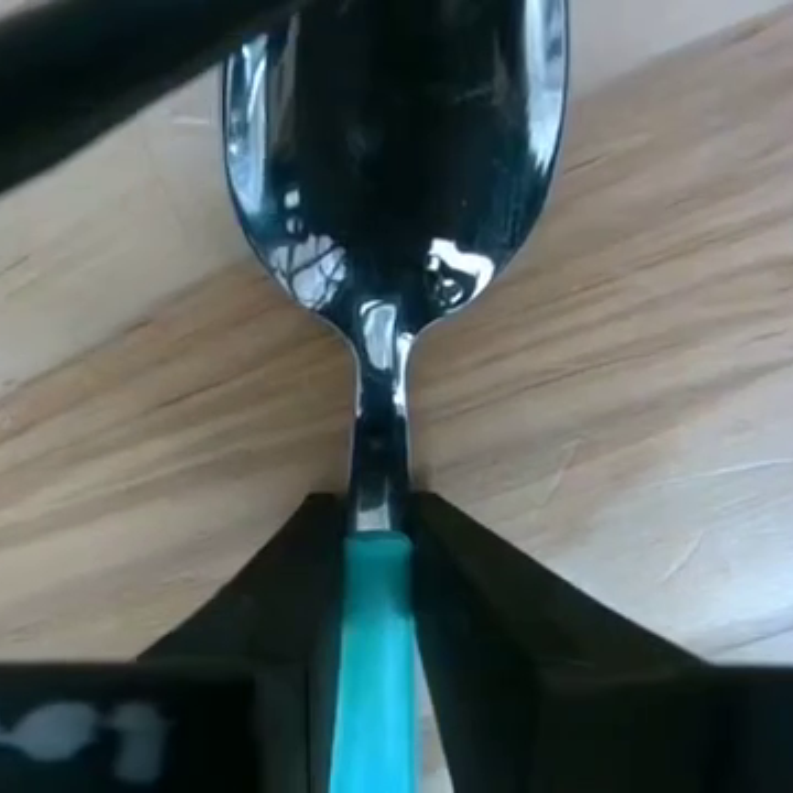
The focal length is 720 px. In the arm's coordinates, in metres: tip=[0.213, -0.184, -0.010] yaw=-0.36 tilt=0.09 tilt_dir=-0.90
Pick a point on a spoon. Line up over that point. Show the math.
Spoon: at (397, 95)
Going straight down, the gripper lands at: (383, 527)
Gap right in the image ~ -0.002 m
Gap up in the image ~ 0.061 m
Image right, in the arm's axes = (cos(yaw), sin(yaw)) = (cos(-0.36), sin(-0.36)) = (0.936, -0.352)
Image up, in the arm's axes = (-sin(yaw), cos(yaw)) = (0.352, 0.936)
Move = gap right * image right + gap up * image up = -0.002 * (0.936, -0.352) + 0.061 * (0.352, 0.936) = (0.020, 0.058) m
Target = tip + move = (0.213, -0.184) + (0.020, 0.058) = (0.233, -0.126) m
Length of the move = sqrt(0.020**2 + 0.058**2) = 0.061 m
Lined up already (within 0.02 m)? 0.061 >= 0.02, so no
